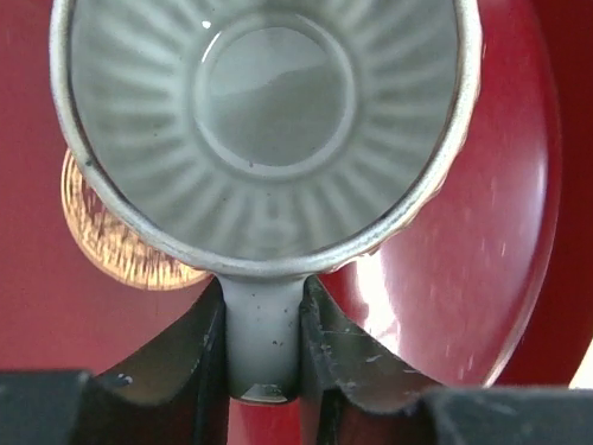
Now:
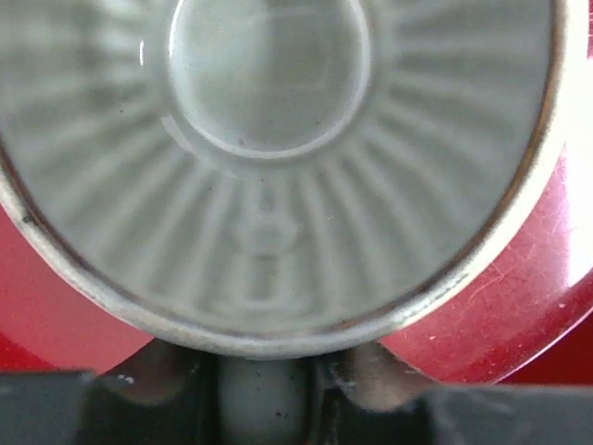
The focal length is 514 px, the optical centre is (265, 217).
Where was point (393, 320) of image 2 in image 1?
moved
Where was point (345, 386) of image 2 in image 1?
on the gripper
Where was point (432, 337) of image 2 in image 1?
hidden
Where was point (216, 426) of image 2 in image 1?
on the gripper
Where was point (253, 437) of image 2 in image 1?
moved
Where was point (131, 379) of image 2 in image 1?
on the gripper
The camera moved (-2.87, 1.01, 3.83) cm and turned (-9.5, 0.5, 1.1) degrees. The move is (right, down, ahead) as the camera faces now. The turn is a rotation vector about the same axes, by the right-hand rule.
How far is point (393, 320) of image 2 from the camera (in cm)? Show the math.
Match in image 1: it moved, so can't triangulate
Depth by eye ≈ 8.4 cm
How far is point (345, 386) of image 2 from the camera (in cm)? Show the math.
Match in image 1: it moves with the camera, so can't triangulate
Depth by eye ≈ 7.5 cm
